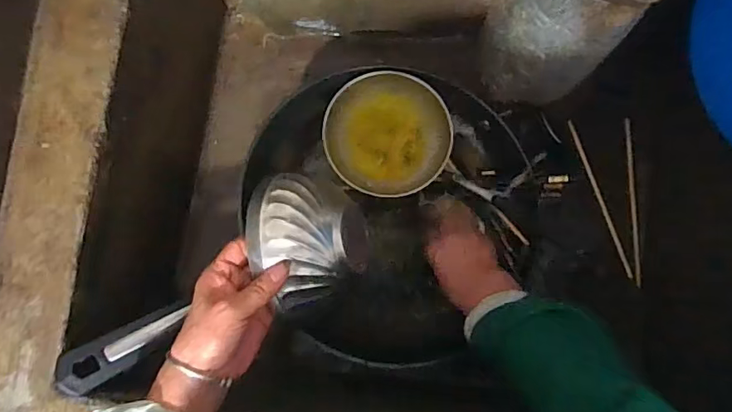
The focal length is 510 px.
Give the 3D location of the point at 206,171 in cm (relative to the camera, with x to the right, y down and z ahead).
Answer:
(-22.0, -4.7, 69.5)

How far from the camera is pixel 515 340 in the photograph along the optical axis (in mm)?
435

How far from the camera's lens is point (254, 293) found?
1.357 feet

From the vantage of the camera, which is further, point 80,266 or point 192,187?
point 192,187

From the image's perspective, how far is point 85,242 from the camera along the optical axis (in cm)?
45.8

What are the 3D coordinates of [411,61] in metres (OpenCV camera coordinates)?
(0.060, -0.192, 0.673)

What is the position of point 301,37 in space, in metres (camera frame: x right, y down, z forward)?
(-0.090, -0.235, 0.708)

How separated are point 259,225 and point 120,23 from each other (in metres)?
0.23

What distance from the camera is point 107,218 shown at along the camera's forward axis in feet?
1.59

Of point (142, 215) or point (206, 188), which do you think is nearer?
point (142, 215)

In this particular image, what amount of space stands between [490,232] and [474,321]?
14.9cm

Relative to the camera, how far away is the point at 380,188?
2.069 feet

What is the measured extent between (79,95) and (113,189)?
0.09m

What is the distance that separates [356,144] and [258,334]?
0.29 m

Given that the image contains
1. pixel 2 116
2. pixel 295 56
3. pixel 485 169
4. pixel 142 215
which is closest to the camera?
pixel 2 116

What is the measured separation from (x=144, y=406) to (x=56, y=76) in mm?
299

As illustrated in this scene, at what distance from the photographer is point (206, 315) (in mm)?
402

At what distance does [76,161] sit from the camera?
45.7 cm

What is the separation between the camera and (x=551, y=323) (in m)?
0.41

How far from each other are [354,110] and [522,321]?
0.33 meters

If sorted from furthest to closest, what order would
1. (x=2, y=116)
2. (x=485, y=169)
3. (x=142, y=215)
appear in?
(x=485, y=169)
(x=142, y=215)
(x=2, y=116)

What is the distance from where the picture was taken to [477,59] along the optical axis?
645 mm

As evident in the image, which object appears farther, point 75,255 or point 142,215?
point 142,215
